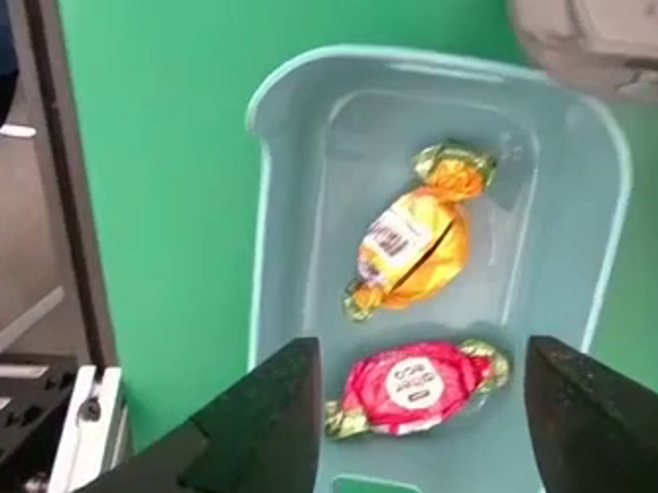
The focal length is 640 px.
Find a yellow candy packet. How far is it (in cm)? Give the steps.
Pixel: (414, 247)
Edges: (394, 308), (450, 140)
Size in the image = √((450 - 394)² + (308 - 140)²) = 177 px
Actual size ≈ 6.5 cm
Distance from the camera = focal length × actual size / size in the image = 640 × 6.5 / 177 = 23.5 cm
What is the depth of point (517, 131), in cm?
22.2
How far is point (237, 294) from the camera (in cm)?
25.8
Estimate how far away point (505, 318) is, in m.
0.245
